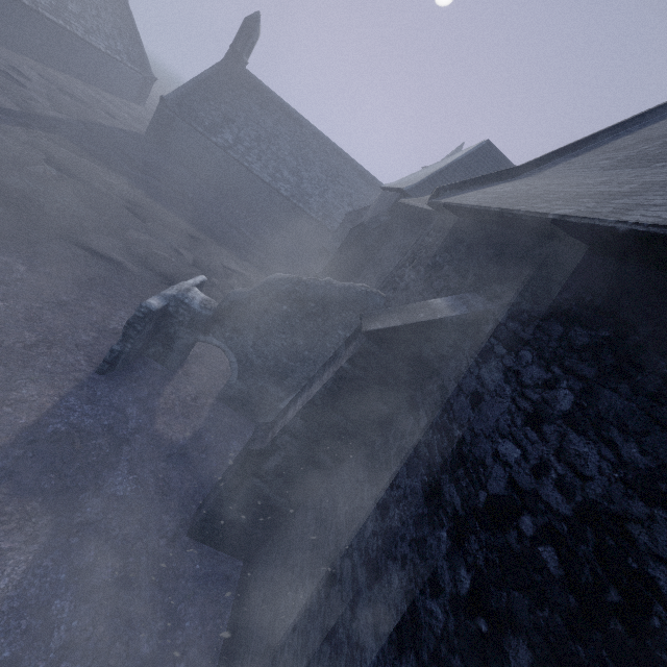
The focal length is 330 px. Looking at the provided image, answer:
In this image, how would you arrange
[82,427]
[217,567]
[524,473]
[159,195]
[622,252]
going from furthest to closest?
[159,195] > [82,427] > [217,567] > [622,252] > [524,473]

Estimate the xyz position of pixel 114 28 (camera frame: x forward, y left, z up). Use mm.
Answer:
(30500, 20063, 27879)

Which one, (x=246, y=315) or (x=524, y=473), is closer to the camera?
(x=524, y=473)

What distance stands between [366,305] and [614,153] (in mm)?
5091

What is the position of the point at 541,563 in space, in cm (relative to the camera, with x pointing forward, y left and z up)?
(204, -127, -141)

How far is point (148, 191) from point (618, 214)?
20.1 metres

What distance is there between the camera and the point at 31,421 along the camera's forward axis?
5562 millimetres

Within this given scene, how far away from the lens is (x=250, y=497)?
529cm

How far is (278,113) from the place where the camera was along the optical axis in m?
30.7

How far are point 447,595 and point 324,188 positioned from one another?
32.1 metres

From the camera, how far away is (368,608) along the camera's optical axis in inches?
117

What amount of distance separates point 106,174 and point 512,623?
66.5 ft

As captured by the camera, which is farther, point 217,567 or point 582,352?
point 217,567

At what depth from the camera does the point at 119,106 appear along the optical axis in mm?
29156

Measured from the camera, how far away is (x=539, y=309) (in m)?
3.30

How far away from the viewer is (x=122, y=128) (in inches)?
945

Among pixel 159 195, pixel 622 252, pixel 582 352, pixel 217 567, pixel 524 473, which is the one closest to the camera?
pixel 524 473

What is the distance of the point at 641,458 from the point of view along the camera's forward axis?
1.92 metres

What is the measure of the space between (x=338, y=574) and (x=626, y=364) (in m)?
3.34

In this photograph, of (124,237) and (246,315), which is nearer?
(246,315)

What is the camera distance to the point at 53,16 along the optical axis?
77.1ft

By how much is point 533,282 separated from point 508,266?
0.66 metres

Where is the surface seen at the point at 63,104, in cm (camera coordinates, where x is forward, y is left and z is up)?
(1978, 1604, 1357)
